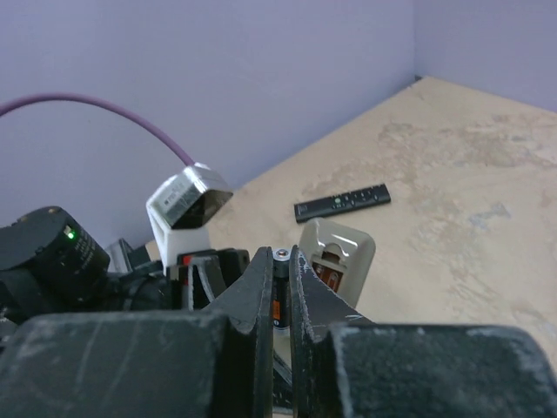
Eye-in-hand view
The point at <473, 224> — depth in cm? Round it. Answer in a sentence.
=> The estimated depth of the point at <473, 224> from the camera is 47 cm.
Estimate the distance that separates the battery at <280, 278> and the point at <466, 42>. [cm] Round it. Answer in a sentence.
=> The estimated distance from the point at <466, 42> to the battery at <280, 278> is 72 cm.
Order the battery at <280, 278> and the point at <434, 336> by distance to the camera: which is closest? Answer in a sentence.
=> The battery at <280, 278> and the point at <434, 336> differ in depth, and the closer of them is the point at <434, 336>.
Need depth of the point at <297, 38> from the camera. [cm] Round it. Answer in a sentence.
=> The point at <297, 38> has a depth from the camera of 61 cm.
Let me know the depth of the point at <286, 142>. [cm] Round it. Answer in a sentence.
=> Looking through the camera, the point at <286, 142> is about 70 cm away.
Camera distance of the point at <224, 73> in cm? Round it. Answer in a sentence.
=> The range from the camera to the point at <224, 73> is 57 cm.
does the camera sit more than 30 cm from the point at <466, 42>
Write 1 for yes and 0 for no.
=> 1
Can you tell how far the point at <391, 89> is from the camera in cm? Round it. Answer in a sentence.
=> The distance from the camera to the point at <391, 89> is 78 cm.
